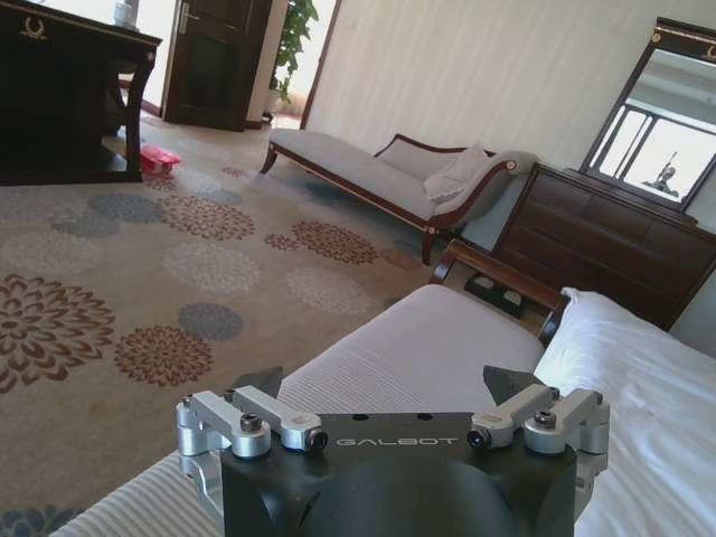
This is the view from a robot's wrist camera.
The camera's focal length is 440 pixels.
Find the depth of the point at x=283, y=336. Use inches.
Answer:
69.9 inches
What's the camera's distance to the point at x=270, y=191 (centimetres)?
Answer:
322.4 centimetres
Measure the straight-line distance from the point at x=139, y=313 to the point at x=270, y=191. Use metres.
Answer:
1.795 metres
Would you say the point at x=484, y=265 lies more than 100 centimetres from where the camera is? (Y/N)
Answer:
Y
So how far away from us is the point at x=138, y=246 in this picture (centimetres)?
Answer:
199.2 centimetres
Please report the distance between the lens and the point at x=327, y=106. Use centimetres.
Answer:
393.4 centimetres
